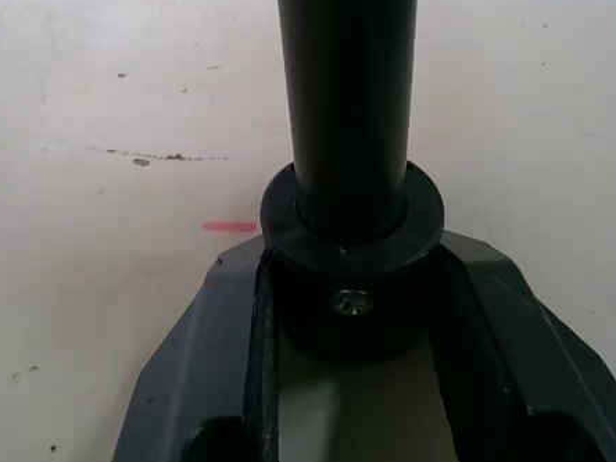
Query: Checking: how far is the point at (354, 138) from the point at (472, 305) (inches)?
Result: 1.0 in
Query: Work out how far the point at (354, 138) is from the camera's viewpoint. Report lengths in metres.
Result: 0.069 m
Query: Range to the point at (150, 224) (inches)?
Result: 4.8 in
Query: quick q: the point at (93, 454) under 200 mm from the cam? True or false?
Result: true
